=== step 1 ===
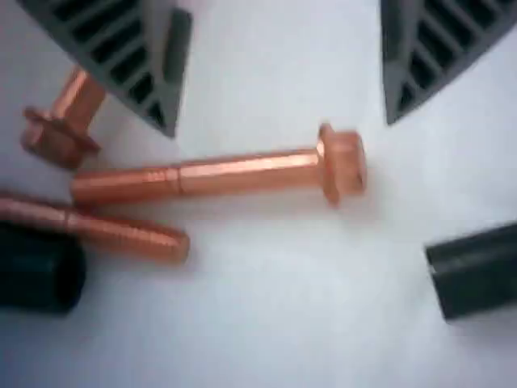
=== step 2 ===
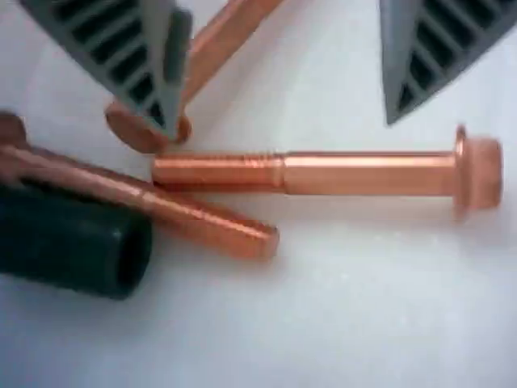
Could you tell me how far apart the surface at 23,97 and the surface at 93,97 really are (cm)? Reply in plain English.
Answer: It's about 3.0cm.
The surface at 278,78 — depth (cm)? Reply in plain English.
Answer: It's 16.5cm away.
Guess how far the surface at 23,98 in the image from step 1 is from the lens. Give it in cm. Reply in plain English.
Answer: Approximately 18.0cm.
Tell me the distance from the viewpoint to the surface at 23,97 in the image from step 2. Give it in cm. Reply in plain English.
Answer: The surface at 23,97 in the image from step 2 sits about 16.2cm away.
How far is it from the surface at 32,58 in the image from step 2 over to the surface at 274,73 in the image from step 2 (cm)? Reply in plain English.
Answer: Best guess: 10.6cm.
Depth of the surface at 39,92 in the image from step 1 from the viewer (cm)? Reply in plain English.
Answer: I'd say 18.0cm.
